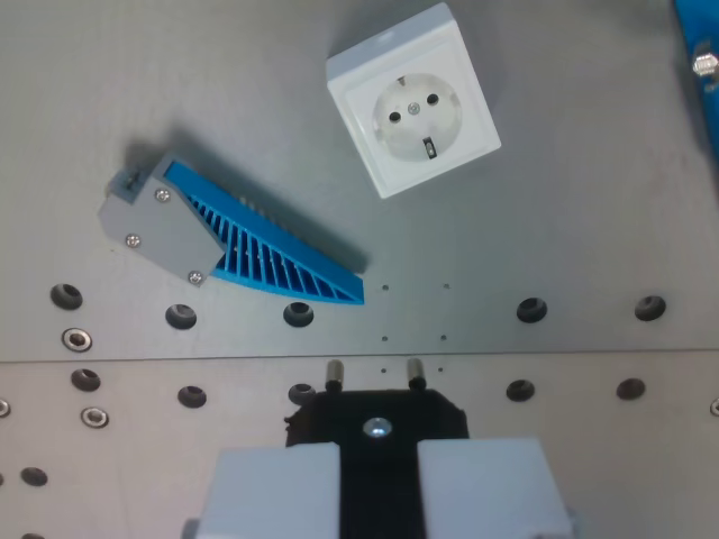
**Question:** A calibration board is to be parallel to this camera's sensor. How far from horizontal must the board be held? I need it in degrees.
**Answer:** About 28°.

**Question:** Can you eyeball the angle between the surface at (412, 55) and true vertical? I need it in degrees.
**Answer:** About 67°.

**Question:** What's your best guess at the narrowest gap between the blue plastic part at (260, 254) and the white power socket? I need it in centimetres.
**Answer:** About 5.9 cm.

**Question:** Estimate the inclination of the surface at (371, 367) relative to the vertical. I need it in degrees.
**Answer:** About 90°.

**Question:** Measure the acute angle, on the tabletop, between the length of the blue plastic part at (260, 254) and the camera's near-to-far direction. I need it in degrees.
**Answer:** About 51°.

